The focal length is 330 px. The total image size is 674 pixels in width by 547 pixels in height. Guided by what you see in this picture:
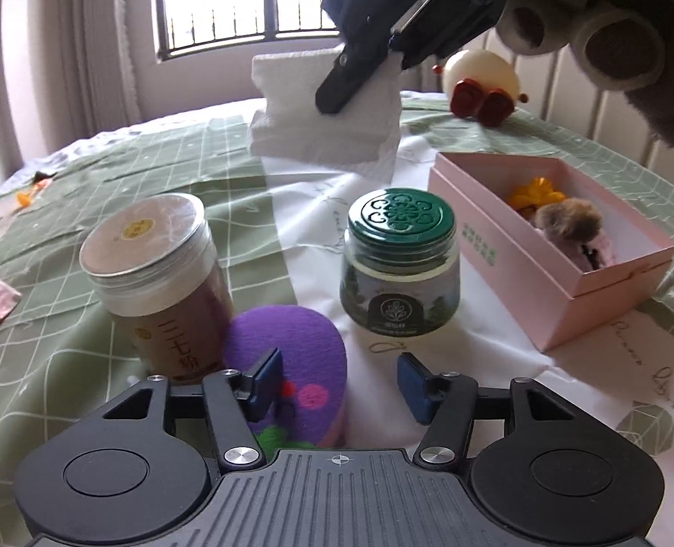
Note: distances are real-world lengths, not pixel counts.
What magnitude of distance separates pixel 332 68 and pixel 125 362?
0.225m

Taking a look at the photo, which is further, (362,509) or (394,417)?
(394,417)

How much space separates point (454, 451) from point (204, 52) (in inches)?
84.83

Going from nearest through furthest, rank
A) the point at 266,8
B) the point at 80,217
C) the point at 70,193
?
the point at 80,217, the point at 70,193, the point at 266,8

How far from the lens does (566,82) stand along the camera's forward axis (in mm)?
644

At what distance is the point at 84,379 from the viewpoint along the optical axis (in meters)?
0.166

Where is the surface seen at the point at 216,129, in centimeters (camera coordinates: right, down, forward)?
(-28.0, -33.4, 68.2)

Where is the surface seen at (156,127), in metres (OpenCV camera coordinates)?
(-0.553, -0.448, 0.834)

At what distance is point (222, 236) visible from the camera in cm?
30.4

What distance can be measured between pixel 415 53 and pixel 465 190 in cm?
14.4

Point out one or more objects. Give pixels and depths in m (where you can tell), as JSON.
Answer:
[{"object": "green-lidded glass jar", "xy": [400, 261]}, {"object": "furry brown toy", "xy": [569, 219], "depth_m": 0.178}, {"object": "pink box", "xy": [556, 248], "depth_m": 0.171}, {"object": "clear lid", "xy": [160, 279]}, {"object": "purple felt pouch", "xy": [294, 377], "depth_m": 0.145}, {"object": "cloth", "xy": [325, 120], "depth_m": 0.160}]

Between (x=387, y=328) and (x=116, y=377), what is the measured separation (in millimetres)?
188

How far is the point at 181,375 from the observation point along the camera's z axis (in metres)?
0.172

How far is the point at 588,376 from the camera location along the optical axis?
0.171m

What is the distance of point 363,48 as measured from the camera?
0.119 metres

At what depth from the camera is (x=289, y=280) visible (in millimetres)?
258

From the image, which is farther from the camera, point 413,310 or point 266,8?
point 266,8

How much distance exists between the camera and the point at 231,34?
154.9 centimetres
